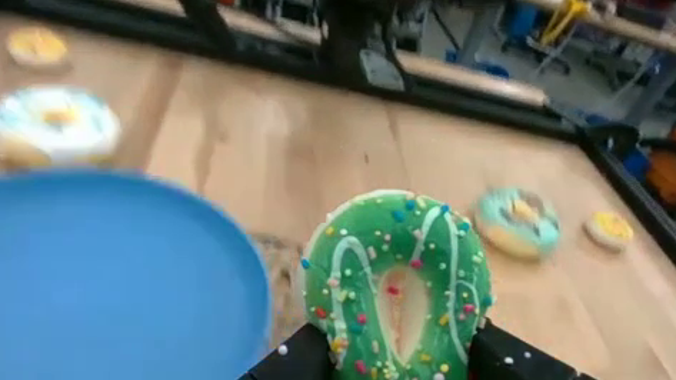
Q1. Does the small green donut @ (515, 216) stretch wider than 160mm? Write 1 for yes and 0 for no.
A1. 0

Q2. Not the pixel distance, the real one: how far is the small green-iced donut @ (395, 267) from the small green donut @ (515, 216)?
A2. Approximately 359mm

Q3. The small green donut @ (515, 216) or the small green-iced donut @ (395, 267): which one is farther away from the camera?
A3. The small green donut

